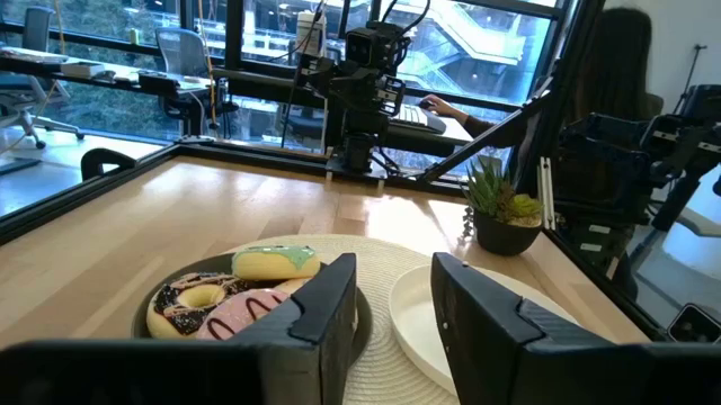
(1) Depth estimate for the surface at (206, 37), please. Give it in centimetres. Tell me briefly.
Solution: Around 300.9 cm.
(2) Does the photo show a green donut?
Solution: yes
